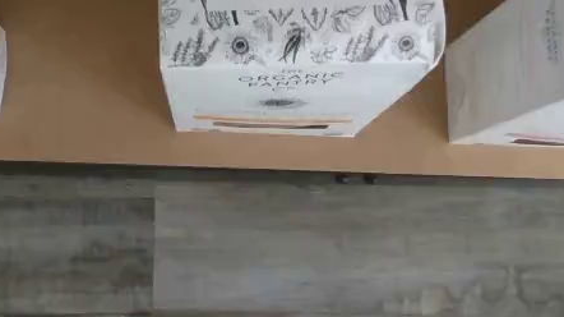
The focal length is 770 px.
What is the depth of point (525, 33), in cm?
38.3
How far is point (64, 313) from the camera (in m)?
0.57
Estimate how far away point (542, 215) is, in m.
0.57
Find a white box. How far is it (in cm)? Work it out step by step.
Location: (296, 33)
Edge pixels: (161, 32), (443, 36)
Size in the image = √((443 − 161)² + (36 − 32)²) = 282 px
Real size ≈ 12.2 cm
Distance = focal length × real size / size in the image = 770 × 12.2 / 282 = 33.3 cm
